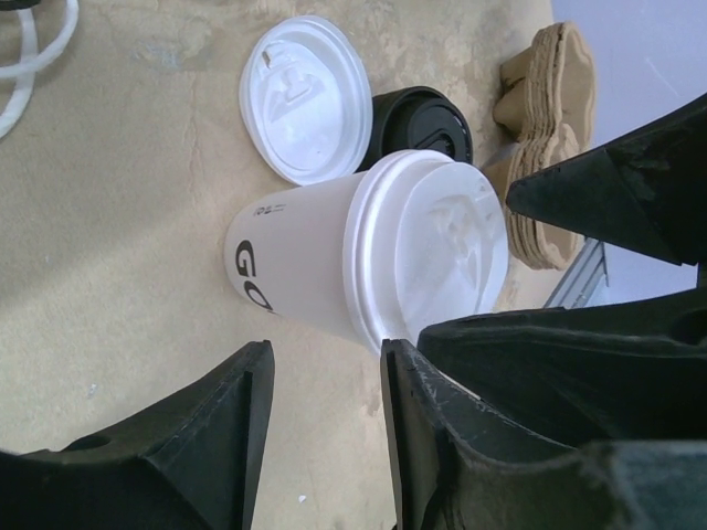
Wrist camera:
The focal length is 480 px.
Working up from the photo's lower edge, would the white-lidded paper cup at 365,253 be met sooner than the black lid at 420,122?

yes

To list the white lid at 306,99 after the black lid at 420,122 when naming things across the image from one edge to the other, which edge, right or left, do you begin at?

right

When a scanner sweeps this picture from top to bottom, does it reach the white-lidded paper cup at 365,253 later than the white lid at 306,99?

yes

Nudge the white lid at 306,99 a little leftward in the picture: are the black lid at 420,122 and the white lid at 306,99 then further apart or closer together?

further apart

